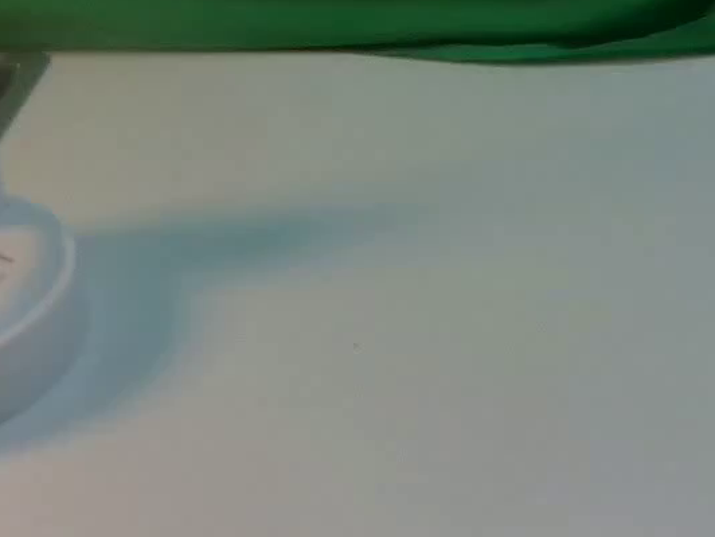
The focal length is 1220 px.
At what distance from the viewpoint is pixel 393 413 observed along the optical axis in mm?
379

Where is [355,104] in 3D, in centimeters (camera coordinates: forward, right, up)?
(58.1, -0.1, 7.7)

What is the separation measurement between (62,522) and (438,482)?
104 millimetres

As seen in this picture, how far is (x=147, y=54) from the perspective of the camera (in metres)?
0.643

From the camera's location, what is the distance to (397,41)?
629 mm

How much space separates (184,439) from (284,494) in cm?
4.2

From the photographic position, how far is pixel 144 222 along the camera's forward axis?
0.494 m

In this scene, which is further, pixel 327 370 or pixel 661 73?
pixel 661 73

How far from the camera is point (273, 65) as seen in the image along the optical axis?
62.5 cm

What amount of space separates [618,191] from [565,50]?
0.477 ft

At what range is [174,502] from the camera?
352 mm

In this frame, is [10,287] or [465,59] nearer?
[10,287]

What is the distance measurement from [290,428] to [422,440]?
0.041m

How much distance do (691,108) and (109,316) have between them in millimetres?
283

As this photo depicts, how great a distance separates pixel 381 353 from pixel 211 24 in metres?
0.285

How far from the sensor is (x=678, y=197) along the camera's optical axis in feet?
1.593

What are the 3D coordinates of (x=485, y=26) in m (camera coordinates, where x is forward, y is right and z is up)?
(0.624, 0.066, 0.124)

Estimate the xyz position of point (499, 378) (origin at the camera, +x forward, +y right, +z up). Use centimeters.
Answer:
(39.1, 4.6, -3.6)

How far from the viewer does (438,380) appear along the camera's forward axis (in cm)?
39.2

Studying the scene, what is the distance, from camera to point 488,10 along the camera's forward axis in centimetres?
62.5

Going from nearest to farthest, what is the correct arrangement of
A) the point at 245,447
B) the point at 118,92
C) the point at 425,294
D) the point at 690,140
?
the point at 245,447 < the point at 425,294 < the point at 690,140 < the point at 118,92

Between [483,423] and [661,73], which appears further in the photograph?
[661,73]

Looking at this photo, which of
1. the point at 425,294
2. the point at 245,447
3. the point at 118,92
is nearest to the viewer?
the point at 245,447
